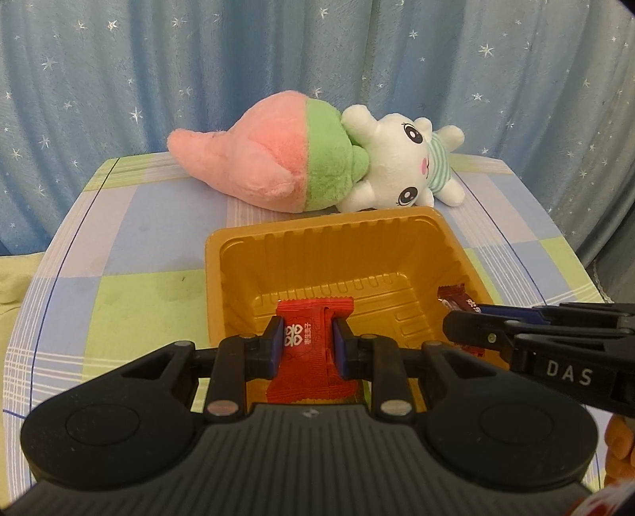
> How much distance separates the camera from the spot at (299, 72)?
about 43 cm
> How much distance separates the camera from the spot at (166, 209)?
about 35 cm
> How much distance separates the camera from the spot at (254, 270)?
about 25 cm
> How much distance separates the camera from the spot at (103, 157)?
about 47 cm
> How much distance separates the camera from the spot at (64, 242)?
about 30 cm
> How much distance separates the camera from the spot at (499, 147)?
about 63 cm
